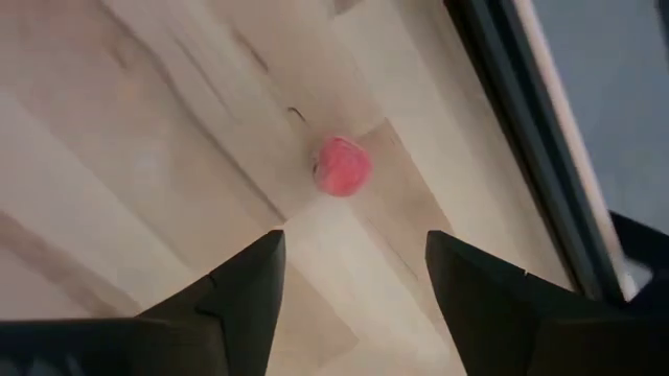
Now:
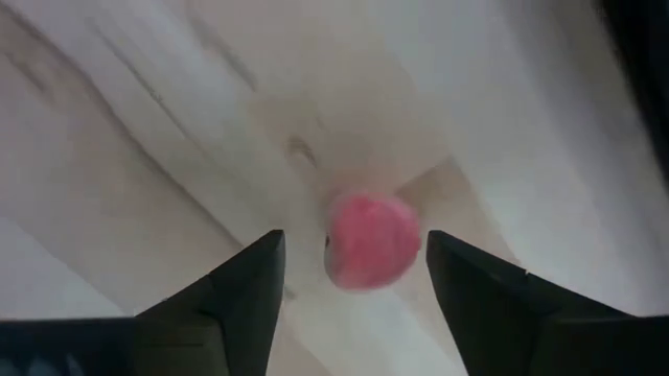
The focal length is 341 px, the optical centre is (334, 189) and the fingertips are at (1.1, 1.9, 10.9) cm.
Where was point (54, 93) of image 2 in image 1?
[133, 70]
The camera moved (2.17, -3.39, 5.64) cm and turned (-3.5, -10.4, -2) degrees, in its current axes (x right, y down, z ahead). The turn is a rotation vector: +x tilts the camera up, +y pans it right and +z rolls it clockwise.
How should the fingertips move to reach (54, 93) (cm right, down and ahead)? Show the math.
Match in image 1: (133, 70)
Lens distortion: small
Corrected for the turn = (133, 70) rotated by (3.5, 10.4, 2) degrees = (210, 52)
Disparity in x = 210 - 54 = 156 px
Pixels from centre = 210 - 334 = -124 px
Depth = (focal length * move right - pixels from centre * move ahead) / disparity = (341 * 2.17 - (-124) * 5.64) / 156 = (739.97 - (-699.36)) / 156 = 1439.33 / 156 = 9.2 cm
Right of the camera = (x - centre x) * depth / focal length = (54 - 334) * 9.2 / 341 = -7.6 cm
Down from the camera = (y - centre y) * depth / focal length = (93 - 189) * 9.2 / 341 = -2.6 cm
Offset = (right, down, depth) - fingertips = (-7.6, -2.6, 9.2) - (1.1, 1.9, 10.9) = (-8.7, -4.5, -1.7) cm
Between the fingers? no
